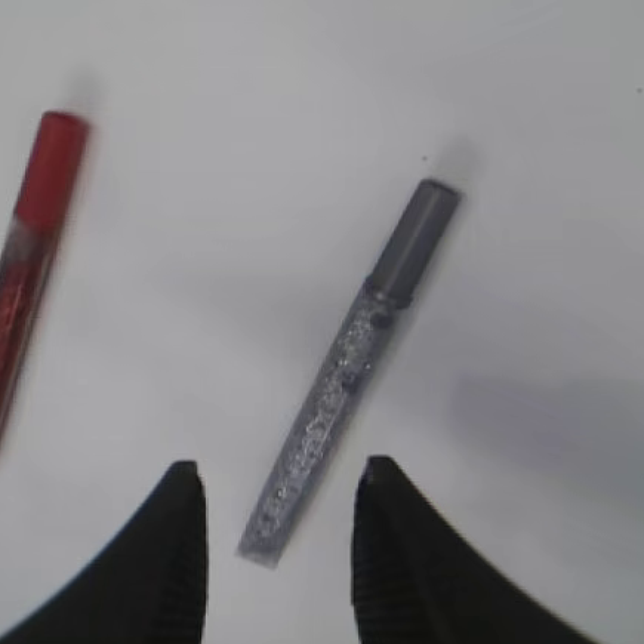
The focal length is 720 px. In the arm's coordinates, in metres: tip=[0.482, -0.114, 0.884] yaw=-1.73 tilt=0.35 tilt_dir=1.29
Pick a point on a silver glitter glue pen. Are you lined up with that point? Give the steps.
Silver glitter glue pen: pixel (353, 363)
Where the gripper would land: (375, 312)
Error right in the image ≈ -0.005 m
Error up in the image ≈ -0.014 m
Image right, in the arm's axes = (cos(yaw), sin(yaw)) = (cos(-1.73), sin(-1.73)) = (-0.159, -0.987)
Image up, in the arm's axes = (-sin(yaw), cos(yaw)) = (0.987, -0.159)
Move = error right × image right + error up × image up = -0.005 × (-0.159, -0.987) + (-0.014) × (0.987, -0.159) = (-0.013, 0.007) m
Target = tip + move = (0.482, -0.114) + (-0.013, 0.007) = (0.469, -0.107) m
Length of the move = √((-0.013)² + 0.007²) = 0.015 m
Lined up (within 0.02 m)? 0.015 < 0.02, so yes
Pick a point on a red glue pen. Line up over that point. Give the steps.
Red glue pen: pixel (19, 290)
Where the gripper would land: (375, 312)
Error right in the image ≈ -0.111 m
Error up in the image ≈ -0.006 m, ignoring height (the point only appears above the landing spot because of the viewpoint)
Image right, in the arm's axes = (cos(yaw), sin(yaw)) = (cos(-1.73), sin(-1.73)) = (-0.159, -0.987)
Image up, in the arm's axes = (-sin(yaw), cos(yaw)) = (0.987, -0.159)
Move = error right × image right + error up × image up = -0.111 × (-0.159, -0.987) + (-0.006) × (0.987, -0.159) = (0.012, 0.111) m
Target = tip + move = (0.482, -0.114) + (0.012, 0.111) = (0.494, -0.003) m
Length of the move = √(0.012² + 0.111²) = 0.112 m
Already lined up (within 0.02 m)? 0.112 ≥ 0.02, so no
